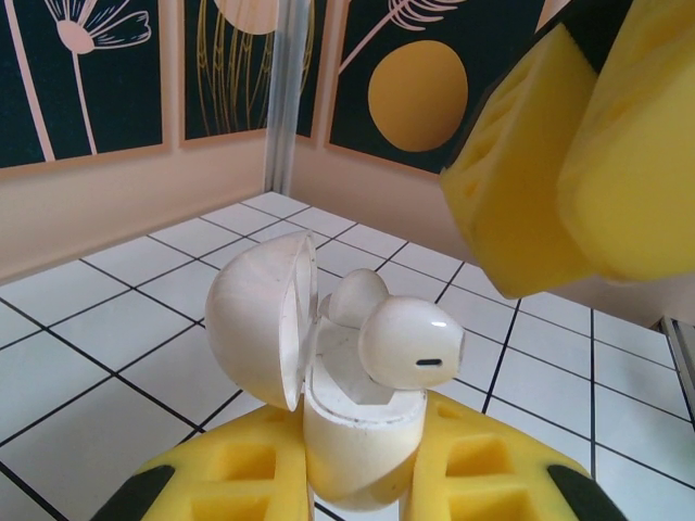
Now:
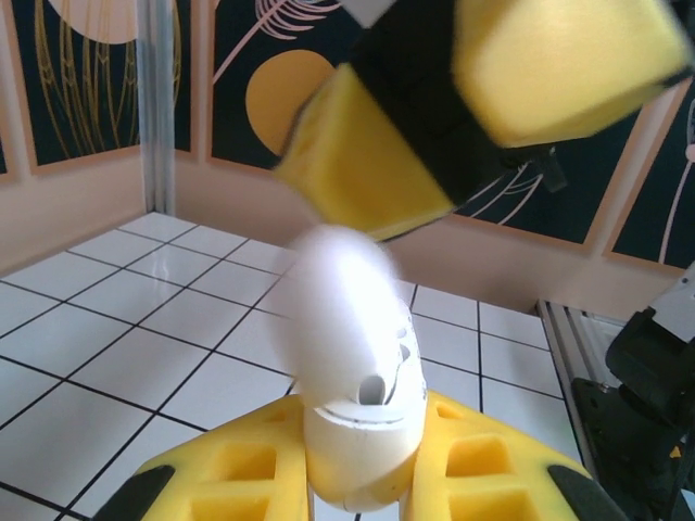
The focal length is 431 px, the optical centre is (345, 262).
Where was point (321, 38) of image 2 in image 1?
[451, 29]
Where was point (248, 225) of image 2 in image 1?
[356, 211]
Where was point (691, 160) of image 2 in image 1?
out of view
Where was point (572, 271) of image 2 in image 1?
out of view
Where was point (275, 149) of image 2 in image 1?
[392, 139]
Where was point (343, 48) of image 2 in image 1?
[473, 39]
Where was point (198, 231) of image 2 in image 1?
[310, 212]
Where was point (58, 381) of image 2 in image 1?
[191, 323]
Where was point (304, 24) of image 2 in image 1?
[434, 15]
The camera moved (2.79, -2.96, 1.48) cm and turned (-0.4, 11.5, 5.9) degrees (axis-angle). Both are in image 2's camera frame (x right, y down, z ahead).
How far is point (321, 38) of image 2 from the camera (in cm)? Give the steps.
Match in image 1: (451, 29)
Lens distortion: small
With the camera's turn undone = (451, 29) rotated by (0.4, -11.5, -5.9) degrees = (339, 25)
Shift in x = 339 - 321 = 18 px
Pixels from centre = 339 - 345 = -6 px
Depth = (focal length · move right - pixels from centre · move ahead) / shift = (431 · 2.79 - (-6) · 1.48) / 18 = (1202.49 - (-8.88)) / 18 = 1211.37 / 18 = 67.3 cm
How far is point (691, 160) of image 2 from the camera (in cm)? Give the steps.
Match in image 1: out of view, so can't triangulate
Depth by eye ≈ 59.9 cm
